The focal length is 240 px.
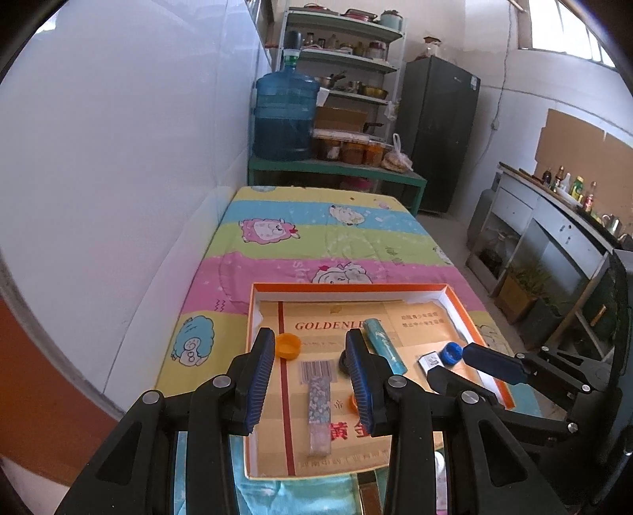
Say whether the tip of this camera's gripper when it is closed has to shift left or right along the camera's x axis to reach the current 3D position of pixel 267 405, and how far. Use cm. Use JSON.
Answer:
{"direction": "left", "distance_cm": 4.4}

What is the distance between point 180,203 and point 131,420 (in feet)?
1.015

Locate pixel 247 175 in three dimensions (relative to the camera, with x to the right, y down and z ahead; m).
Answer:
(-0.265, -0.390, 0.920)

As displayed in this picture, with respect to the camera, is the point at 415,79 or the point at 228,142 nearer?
the point at 228,142

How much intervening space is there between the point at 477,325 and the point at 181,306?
1.520 feet

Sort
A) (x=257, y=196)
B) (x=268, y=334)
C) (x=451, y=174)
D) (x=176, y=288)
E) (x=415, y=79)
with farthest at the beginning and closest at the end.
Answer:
(x=451, y=174), (x=415, y=79), (x=257, y=196), (x=176, y=288), (x=268, y=334)

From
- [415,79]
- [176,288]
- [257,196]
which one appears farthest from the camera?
[415,79]

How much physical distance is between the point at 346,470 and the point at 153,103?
0.406m

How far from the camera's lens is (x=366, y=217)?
0.595 meters

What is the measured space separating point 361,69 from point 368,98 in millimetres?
446

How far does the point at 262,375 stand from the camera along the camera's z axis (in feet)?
0.303

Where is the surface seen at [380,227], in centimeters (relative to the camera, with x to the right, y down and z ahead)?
(16.2, -10.3, 55.9)

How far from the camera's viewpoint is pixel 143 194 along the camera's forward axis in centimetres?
19.1

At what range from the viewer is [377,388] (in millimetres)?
77

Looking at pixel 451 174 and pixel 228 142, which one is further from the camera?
pixel 451 174

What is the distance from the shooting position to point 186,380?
0.719 feet

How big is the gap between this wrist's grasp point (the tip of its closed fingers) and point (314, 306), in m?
0.204

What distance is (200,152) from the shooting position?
0.345 meters

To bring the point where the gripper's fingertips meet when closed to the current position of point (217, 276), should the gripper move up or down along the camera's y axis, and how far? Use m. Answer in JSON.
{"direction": "up", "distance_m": 0.026}

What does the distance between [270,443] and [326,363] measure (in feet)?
0.360

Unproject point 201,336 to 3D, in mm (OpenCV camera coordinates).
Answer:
(-135, 79, 268)

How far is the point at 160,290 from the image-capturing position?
0.242m

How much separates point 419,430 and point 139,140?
27.9 cm

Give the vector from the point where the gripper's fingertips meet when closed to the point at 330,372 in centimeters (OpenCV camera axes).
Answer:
(2.0, 7.6, 12.0)

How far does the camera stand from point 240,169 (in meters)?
0.753

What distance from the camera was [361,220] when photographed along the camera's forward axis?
577 mm

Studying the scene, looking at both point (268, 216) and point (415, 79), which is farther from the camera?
point (415, 79)
